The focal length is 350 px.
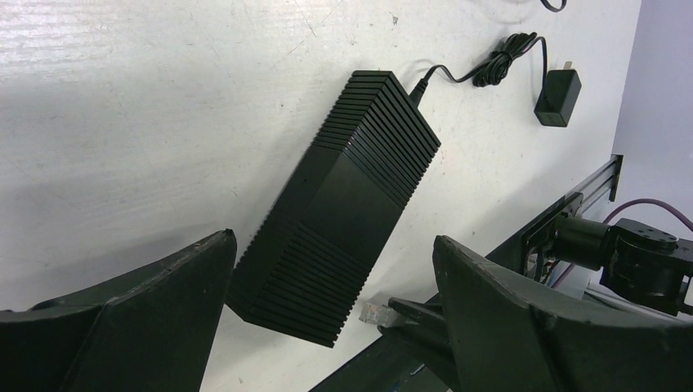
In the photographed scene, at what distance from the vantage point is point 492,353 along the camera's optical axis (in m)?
0.09

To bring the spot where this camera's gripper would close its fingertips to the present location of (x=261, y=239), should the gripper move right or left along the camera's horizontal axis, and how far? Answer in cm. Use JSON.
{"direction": "left", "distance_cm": 3.6}

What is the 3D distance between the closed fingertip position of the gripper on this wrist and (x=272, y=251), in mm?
33

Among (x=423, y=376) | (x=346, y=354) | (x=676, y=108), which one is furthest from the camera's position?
(x=676, y=108)

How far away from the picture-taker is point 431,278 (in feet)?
1.00

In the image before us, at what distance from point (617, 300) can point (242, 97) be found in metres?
0.84

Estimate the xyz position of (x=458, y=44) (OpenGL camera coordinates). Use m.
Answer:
(0.083, 0.113, -0.255)

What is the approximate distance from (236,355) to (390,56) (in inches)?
7.53

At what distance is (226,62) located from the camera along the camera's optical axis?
0.15m

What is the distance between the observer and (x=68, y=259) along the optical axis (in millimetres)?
128

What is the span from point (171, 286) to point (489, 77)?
26.3 cm

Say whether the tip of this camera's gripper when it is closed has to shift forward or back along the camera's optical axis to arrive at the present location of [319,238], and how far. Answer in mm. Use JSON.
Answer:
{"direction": "forward", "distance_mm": 23}

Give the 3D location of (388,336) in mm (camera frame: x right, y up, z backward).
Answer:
(30, -91, -238)

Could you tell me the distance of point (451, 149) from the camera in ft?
0.92

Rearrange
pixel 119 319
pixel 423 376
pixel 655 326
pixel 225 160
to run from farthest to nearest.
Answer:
pixel 423 376
pixel 225 160
pixel 119 319
pixel 655 326

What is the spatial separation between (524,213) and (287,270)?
342mm

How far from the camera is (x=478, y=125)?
0.30 meters

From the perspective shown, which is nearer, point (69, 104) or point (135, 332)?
point (135, 332)

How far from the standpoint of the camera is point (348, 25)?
0.614 ft

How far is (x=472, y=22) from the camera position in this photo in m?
0.26

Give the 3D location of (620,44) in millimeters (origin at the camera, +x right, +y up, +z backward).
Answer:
(402, 227, -509)

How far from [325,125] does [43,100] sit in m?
0.12

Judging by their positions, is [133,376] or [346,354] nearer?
[133,376]

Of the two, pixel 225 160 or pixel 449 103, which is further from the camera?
pixel 449 103

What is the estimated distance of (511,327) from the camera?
78 mm

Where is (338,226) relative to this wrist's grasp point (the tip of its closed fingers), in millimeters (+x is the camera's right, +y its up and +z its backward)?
(2, 4, -30)

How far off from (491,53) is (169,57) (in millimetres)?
249
